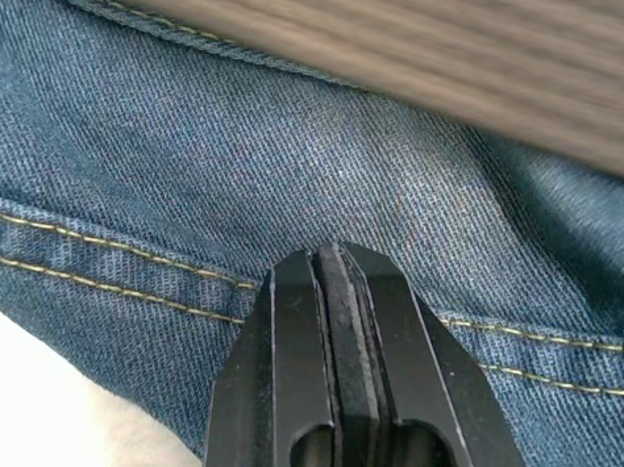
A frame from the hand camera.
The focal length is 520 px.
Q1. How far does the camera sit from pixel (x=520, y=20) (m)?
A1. 0.072

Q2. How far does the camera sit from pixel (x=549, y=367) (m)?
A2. 0.091

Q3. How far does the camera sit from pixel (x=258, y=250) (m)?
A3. 0.098

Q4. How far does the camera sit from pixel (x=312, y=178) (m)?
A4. 0.096

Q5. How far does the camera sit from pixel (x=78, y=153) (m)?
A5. 0.098

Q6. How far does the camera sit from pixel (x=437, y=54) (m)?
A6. 0.079

